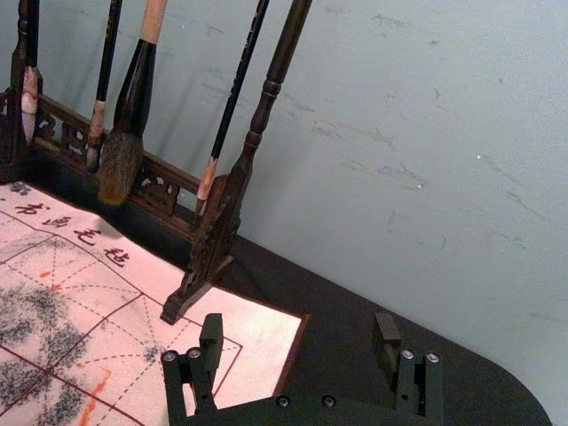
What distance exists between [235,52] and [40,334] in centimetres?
32.1

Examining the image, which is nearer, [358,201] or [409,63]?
[409,63]

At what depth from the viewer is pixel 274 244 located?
1.443ft

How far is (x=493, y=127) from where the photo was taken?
0.335 meters

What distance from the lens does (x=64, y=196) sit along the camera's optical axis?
0.388m

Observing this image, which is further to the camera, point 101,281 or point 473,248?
point 473,248

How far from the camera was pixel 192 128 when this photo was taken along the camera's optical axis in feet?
1.403

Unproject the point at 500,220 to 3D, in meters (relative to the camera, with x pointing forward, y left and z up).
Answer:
(0.360, -0.228, -0.008)

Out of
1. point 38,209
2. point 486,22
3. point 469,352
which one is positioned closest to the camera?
point 486,22

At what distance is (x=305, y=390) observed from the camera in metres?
0.287

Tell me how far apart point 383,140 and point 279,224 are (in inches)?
6.18

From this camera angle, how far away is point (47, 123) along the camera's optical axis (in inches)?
15.31

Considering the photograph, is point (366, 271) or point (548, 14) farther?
point (366, 271)

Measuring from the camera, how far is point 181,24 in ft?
1.287

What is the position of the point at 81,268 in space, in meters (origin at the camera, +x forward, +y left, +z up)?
(0.296, 0.171, -0.047)

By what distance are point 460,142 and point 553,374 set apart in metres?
0.289

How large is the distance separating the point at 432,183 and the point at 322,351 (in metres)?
0.205

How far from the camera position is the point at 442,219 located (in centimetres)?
37.6

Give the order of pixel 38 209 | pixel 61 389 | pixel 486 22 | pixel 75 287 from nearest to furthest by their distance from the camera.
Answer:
pixel 61 389
pixel 75 287
pixel 486 22
pixel 38 209

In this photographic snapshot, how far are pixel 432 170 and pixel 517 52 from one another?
12.6 cm

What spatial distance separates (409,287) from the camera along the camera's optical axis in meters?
0.409

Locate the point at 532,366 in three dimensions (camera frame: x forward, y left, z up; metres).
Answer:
(0.398, -0.289, -0.176)

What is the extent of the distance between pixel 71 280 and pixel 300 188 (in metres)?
0.247
